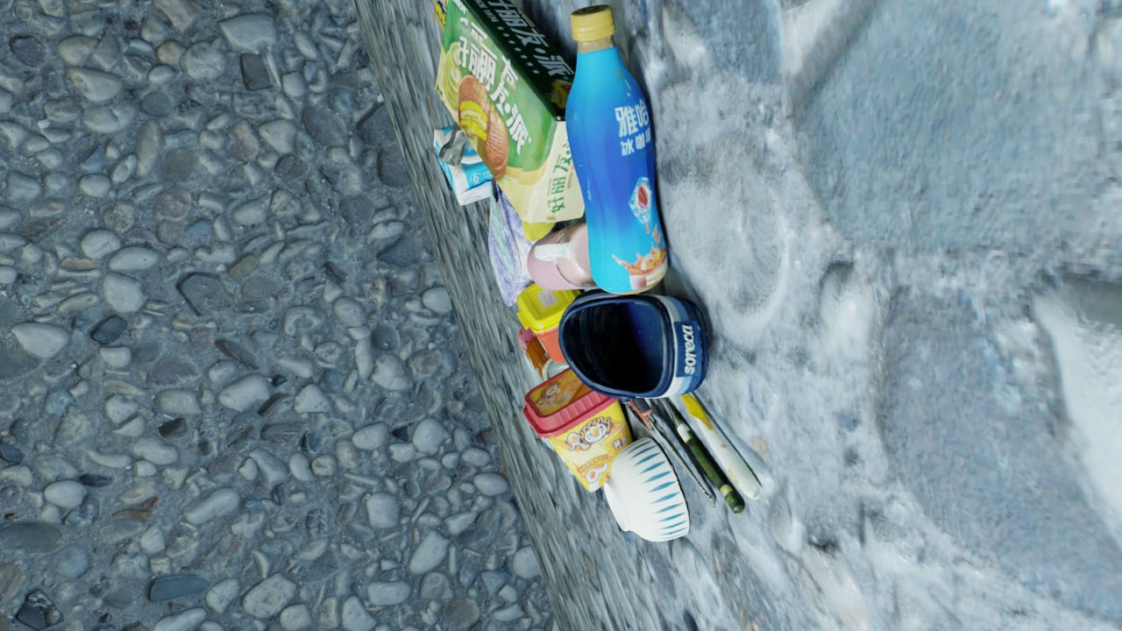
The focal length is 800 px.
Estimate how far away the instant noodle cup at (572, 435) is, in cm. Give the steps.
Edges: (528, 392), (607, 479)
Physical span across the view ≈ 14.6 cm
Span in the image = √((607 - 528)² + (479 - 392)²) = 118 px
Depth = focal length × physical span / span in the image = 800 × 14.6 / 118 = 99.0 cm
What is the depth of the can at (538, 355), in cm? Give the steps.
Edges: (518, 330), (562, 372)
Physical span across the view ≈ 9.0 cm
Span in the image = √((562 - 518)² + (372 - 330)²) = 61 px
Depth = focal length × physical span / span in the image = 800 × 9.0 / 61 = 118.0 cm
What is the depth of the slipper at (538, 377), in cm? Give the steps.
Edges: (527, 353), (550, 451)
Physical span across the view ≈ 16.3 cm
Span in the image = √((550 - 527)² + (451 - 353)²) = 101 px
Depth = focal length × physical span / span in the image = 800 × 16.3 / 101 = 129.1 cm
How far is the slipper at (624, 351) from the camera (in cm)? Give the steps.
Edges: (560, 345), (709, 345)
Physical span across the view ≈ 13.3 cm
Span in the image = 709 - 560 = 149 px
Depth = focal length × physical span / span in the image = 800 × 13.3 / 149 = 71.4 cm
